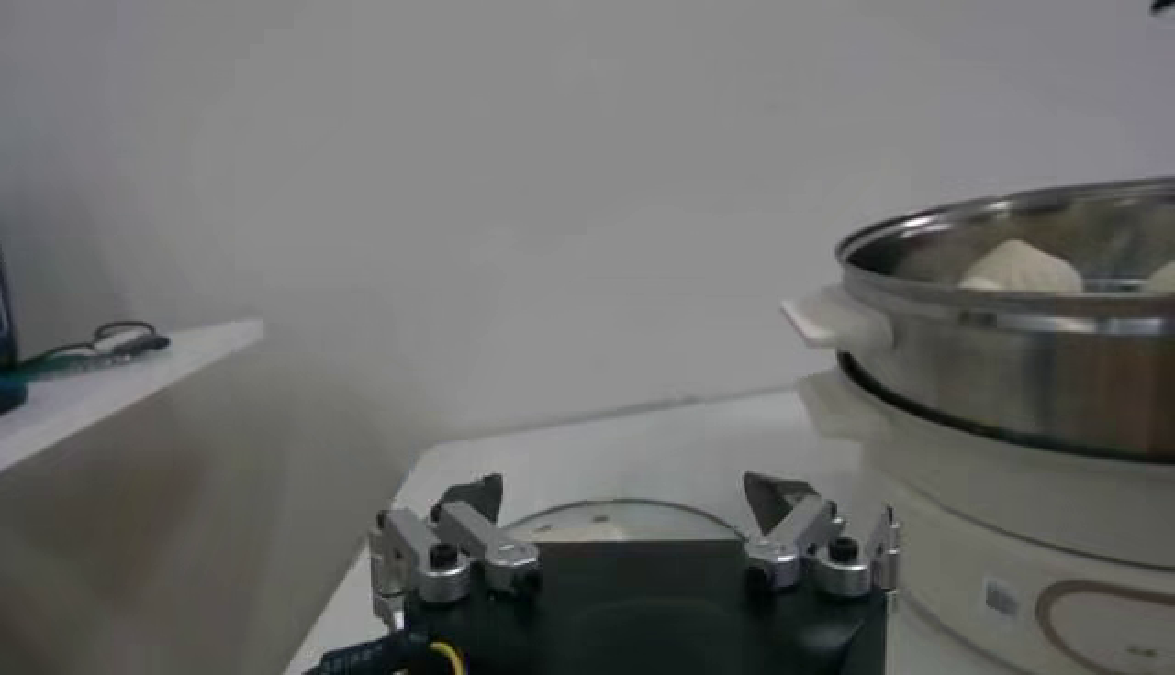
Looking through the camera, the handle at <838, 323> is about 346 millimeters away.
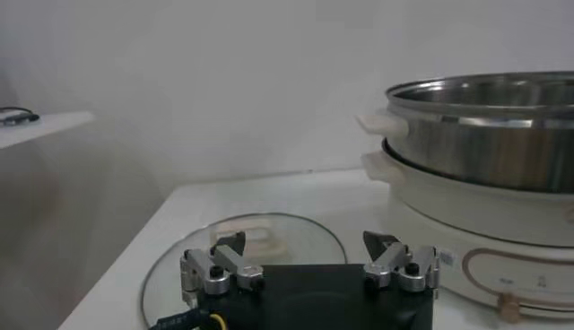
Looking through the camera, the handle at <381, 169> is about 363 millimeters away.
